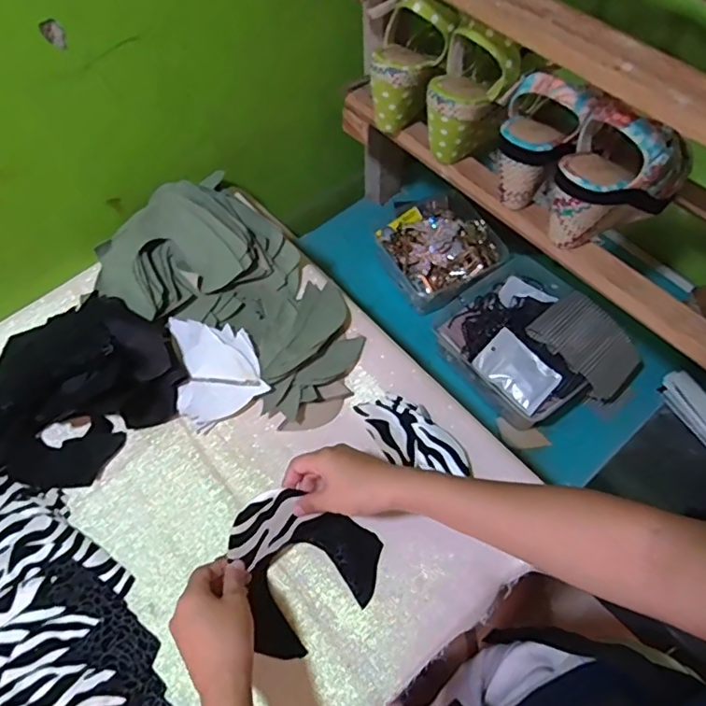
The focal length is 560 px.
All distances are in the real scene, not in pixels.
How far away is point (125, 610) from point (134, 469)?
14.0 cm

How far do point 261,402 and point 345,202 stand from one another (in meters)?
0.471

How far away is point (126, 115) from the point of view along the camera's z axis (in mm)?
622

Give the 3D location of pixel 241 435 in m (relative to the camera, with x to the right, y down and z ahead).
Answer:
(-0.124, 0.092, 0.617)

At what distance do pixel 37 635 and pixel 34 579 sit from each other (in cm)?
5.1

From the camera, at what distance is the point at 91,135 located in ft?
2.008

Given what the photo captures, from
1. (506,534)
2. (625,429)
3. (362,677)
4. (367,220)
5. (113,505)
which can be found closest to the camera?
(506,534)

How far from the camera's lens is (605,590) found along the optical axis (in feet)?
1.264

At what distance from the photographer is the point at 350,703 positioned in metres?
0.494

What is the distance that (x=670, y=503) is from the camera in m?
0.716

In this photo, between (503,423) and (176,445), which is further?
(503,423)

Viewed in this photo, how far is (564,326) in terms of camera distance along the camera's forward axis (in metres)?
0.710

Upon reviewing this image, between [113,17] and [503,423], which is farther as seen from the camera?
[503,423]

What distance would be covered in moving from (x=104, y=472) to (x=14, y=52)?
41.6 cm

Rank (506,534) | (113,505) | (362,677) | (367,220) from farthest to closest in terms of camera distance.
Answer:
(367,220) → (113,505) → (362,677) → (506,534)

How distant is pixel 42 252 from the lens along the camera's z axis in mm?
665

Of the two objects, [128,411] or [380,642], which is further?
[128,411]

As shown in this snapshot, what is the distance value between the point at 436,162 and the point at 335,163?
0.983 ft

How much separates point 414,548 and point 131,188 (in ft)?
1.768

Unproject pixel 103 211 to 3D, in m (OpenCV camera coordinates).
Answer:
(-0.307, -0.174, 0.684)

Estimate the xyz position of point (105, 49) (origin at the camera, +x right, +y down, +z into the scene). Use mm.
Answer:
(-250, -306, 562)

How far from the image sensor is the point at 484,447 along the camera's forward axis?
1.923ft

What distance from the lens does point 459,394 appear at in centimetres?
77.7
